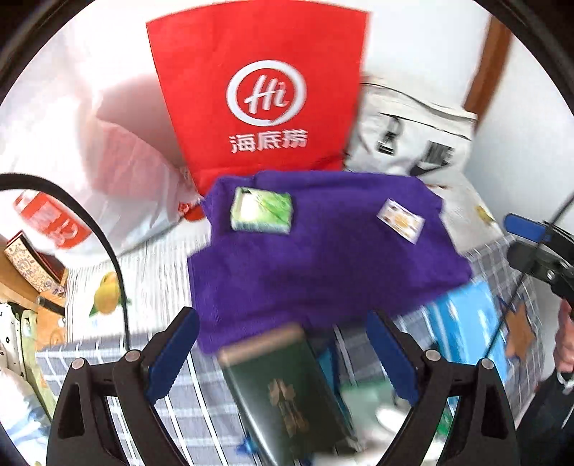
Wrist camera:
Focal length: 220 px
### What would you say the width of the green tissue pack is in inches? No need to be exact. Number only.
3

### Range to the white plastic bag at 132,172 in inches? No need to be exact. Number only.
8

